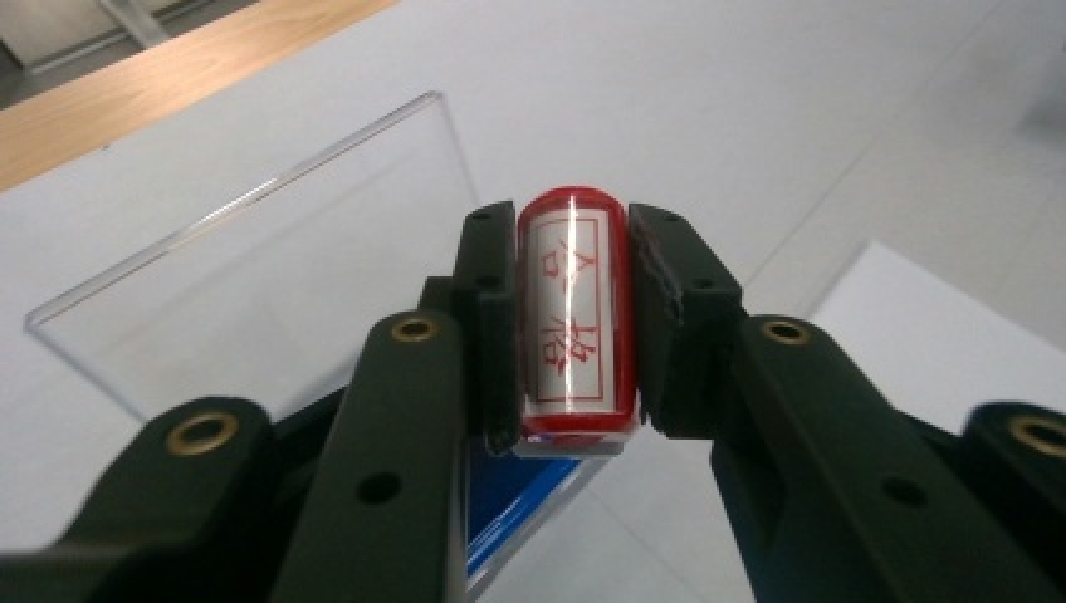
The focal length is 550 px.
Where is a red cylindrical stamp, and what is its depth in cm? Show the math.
Pixel: (571, 222)
Opposite edges: (572, 187), (580, 445)
Apparent size = √((580 - 572)² + (445 - 187)²) = 258 px
Physical size ≈ 5.0 cm
Depth = focal length × physical size / apparent size = 550 × 5.0 / 258 = 10.7 cm
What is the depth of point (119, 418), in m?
0.22
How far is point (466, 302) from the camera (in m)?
0.09
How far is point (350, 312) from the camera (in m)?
0.25
